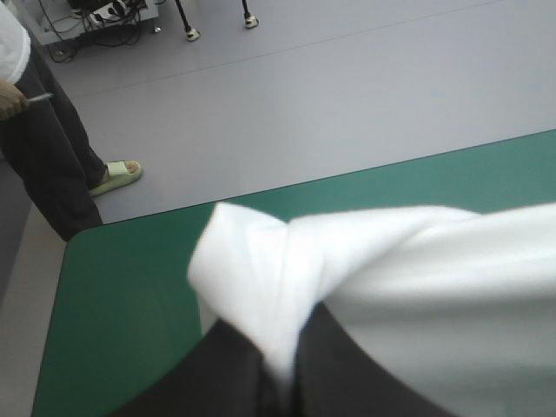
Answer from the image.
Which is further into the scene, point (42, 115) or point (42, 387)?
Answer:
point (42, 115)
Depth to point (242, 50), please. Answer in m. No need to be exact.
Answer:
2.6 metres
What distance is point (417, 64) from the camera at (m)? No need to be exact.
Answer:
2.2 metres
